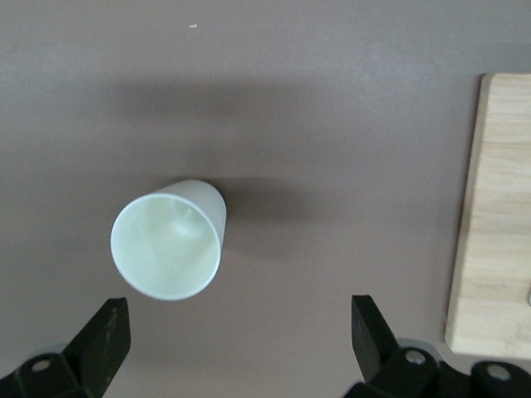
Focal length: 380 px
Give me the fingertip distance to the cup at (168, 232). Round it.
About 0.17 m

